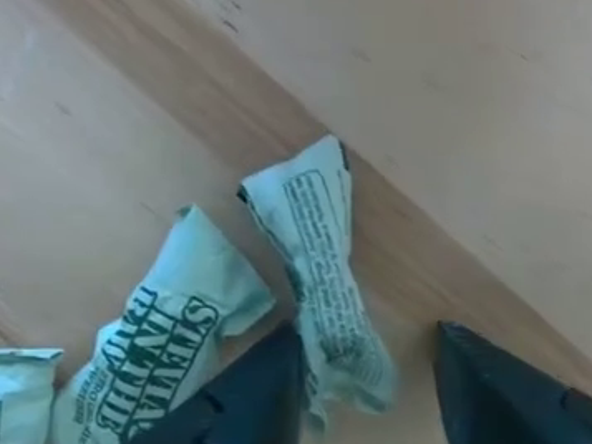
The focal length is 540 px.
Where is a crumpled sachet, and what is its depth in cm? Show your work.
Position in the image: (319, 279)
Opposite edges: (287, 160), (366, 411)
Size in pixels = sqrt((366 - 287)^2 + (411 - 160)^2) = 263 px
True size ≈ 5.1 cm
Distance = focal length * true size / size in pixels = 540 * 5.1 / 263 = 10.5 cm
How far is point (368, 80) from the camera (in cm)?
10.6
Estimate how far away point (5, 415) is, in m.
0.099
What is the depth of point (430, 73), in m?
0.106
